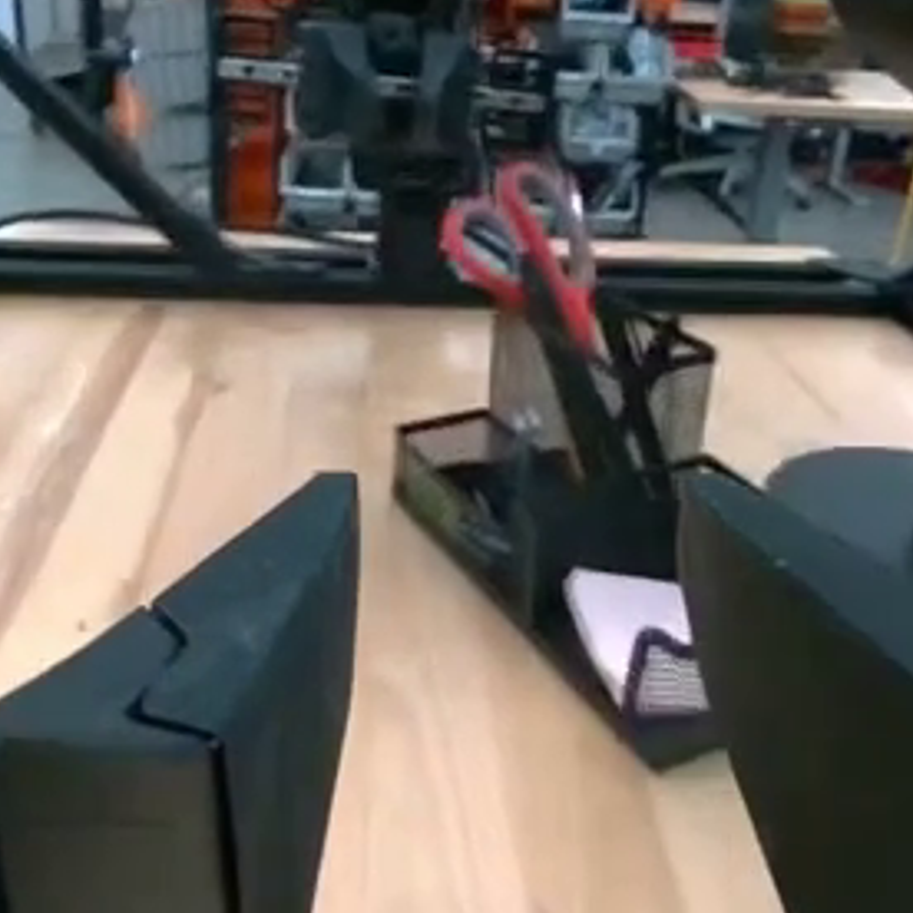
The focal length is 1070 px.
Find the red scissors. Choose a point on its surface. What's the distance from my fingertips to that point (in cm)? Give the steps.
Where the fingertips would meet: pixel (517, 513), depth ≈ 10.9 cm
Red scissors: pixel (494, 239), depth ≈ 52.2 cm
Ahead = object depth − fingertip depth = 52.2 − 10.9 = 41.3 cm
Right of the fingertips ≈ 2.9 cm
Down from the fingertips ≈ -6.3 cm
Total distance = √(ahead² + right² + down²) = √(41.3² + 2.9² + (-6.3)²) = 41.9 cm
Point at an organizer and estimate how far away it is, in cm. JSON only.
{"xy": [524, 521], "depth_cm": 42.6}
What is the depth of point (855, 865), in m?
0.072
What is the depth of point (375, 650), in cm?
41.9
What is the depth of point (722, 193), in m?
4.221
